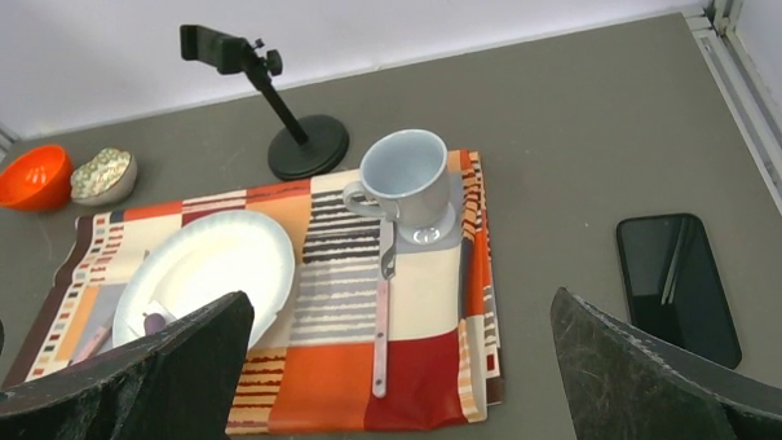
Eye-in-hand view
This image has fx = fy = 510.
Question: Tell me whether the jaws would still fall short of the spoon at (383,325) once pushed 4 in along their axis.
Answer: Yes.

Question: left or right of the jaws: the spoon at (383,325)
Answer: Left.

